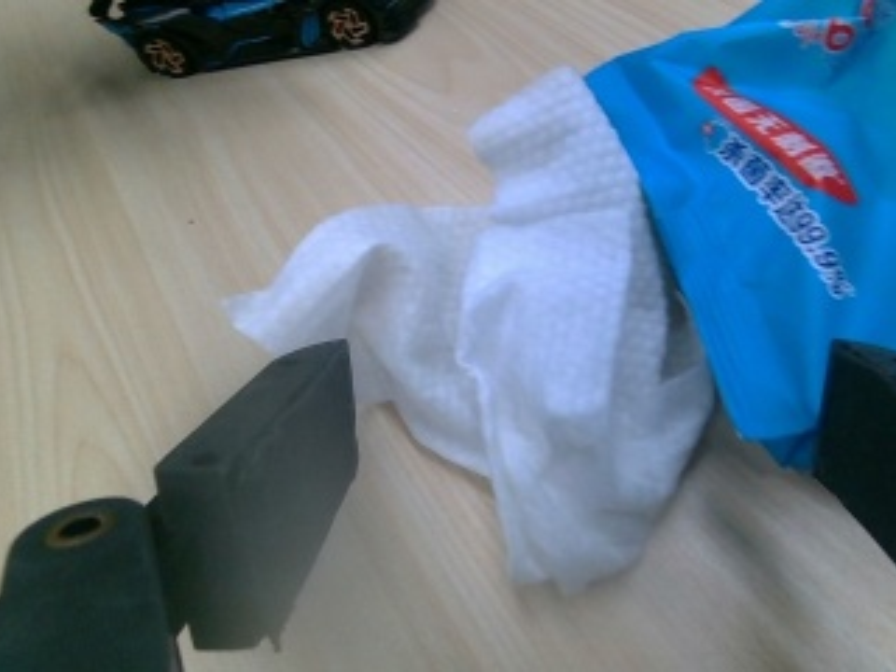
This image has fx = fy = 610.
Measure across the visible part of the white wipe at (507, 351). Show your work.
Physical size ≈ 9.7 cm
Edges: (411, 207), (639, 550)
Size in pixels = √((639 - 411)² + (550 - 207)²) = 412 px
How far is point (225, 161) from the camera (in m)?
0.245
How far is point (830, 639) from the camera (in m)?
0.122
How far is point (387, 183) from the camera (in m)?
0.220
